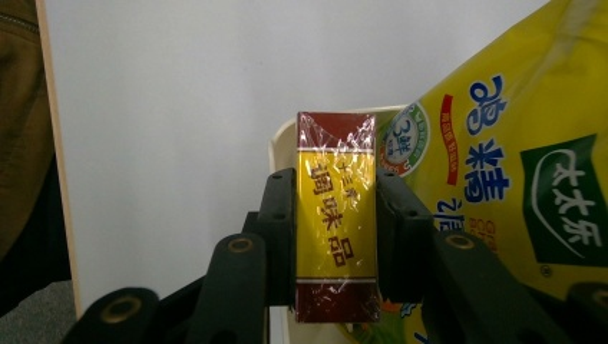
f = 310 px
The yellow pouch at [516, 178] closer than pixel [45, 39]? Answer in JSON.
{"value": true}

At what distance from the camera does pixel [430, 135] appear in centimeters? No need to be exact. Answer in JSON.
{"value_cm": 14}

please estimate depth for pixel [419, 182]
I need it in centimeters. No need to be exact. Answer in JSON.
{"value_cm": 15}

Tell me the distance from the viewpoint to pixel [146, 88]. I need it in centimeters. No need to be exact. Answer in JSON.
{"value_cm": 24}

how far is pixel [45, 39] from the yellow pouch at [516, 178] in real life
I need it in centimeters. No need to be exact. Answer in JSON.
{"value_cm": 32}

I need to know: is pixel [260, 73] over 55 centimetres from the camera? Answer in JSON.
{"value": false}

